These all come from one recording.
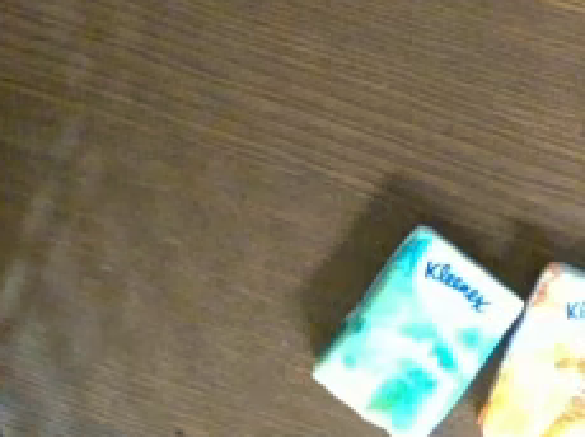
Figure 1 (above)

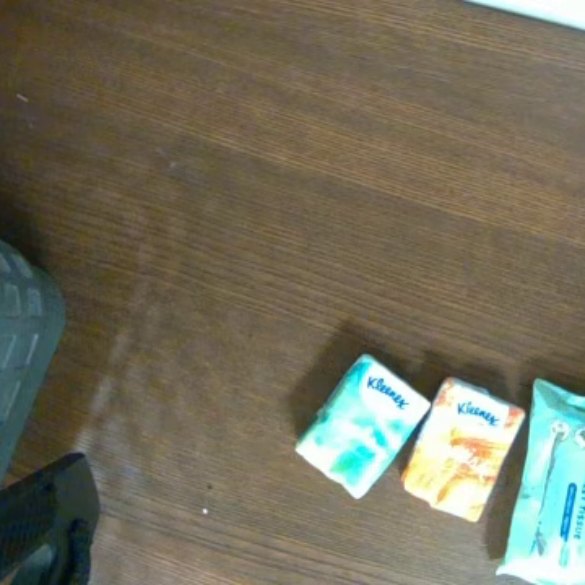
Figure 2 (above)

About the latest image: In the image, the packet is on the right.
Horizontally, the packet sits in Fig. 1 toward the right.
